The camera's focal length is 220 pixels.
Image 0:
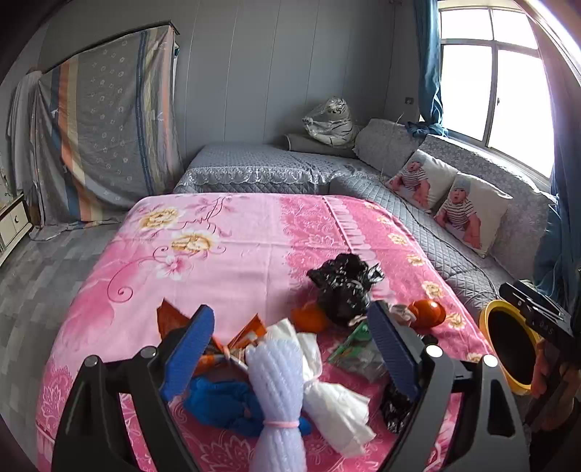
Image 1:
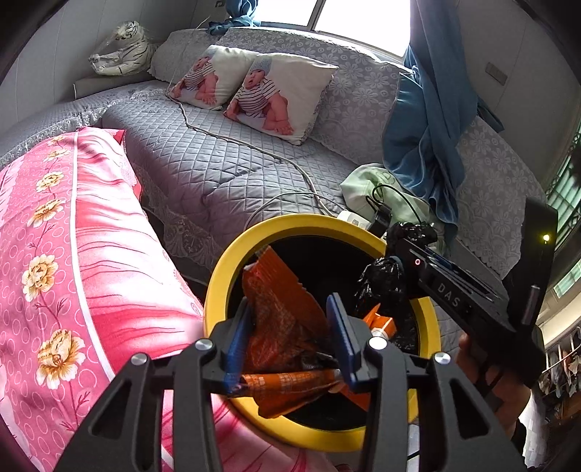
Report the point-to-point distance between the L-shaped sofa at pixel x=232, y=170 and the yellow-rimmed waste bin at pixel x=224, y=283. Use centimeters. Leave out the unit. 38.3
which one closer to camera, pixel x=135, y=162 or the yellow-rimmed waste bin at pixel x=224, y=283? yellow-rimmed waste bin at pixel x=224, y=283
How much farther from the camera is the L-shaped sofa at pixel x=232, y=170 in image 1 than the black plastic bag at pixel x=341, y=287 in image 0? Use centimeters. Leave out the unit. 22.6
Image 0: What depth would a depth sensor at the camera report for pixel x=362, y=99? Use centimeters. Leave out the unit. 201.1
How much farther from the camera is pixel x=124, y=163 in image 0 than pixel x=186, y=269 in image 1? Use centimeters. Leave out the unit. 80.4
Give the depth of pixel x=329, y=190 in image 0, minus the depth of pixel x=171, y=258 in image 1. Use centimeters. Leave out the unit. 88.3
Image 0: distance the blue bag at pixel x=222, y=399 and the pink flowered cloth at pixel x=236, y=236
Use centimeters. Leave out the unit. 31.9
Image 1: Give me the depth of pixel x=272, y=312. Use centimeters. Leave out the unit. 10.5
